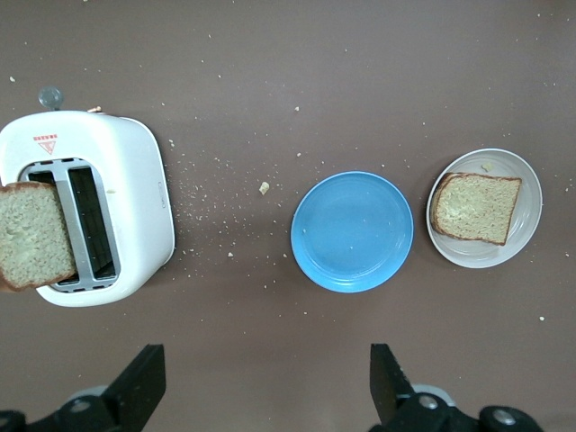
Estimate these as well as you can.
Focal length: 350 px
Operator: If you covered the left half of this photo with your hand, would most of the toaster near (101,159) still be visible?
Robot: no
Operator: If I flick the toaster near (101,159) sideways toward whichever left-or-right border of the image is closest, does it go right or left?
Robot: left
